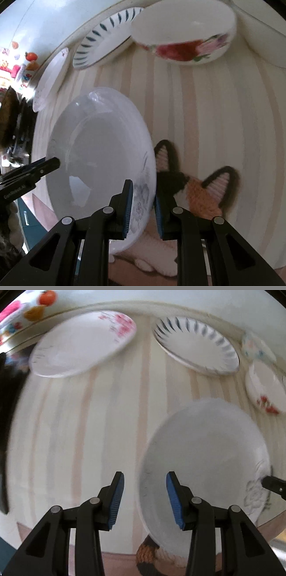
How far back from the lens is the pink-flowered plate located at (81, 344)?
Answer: 0.206 metres
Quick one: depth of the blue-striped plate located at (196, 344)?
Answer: 0.229 metres
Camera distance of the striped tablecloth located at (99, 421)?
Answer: 0.171 metres
